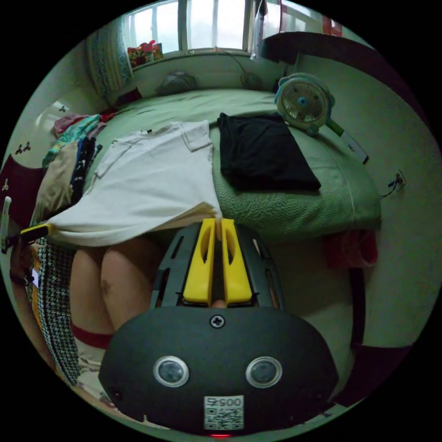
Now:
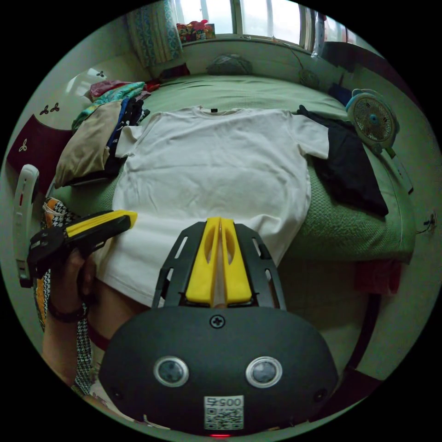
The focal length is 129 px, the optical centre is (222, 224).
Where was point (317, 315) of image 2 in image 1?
[294, 302]
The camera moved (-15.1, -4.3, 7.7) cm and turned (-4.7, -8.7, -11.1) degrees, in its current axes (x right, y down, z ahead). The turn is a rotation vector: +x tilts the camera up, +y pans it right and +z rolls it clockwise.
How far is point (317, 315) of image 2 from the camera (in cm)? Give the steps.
Same point in image 1: (294, 302)
Lens distortion: too large to triangulate
Depth ≈ 57.5 cm
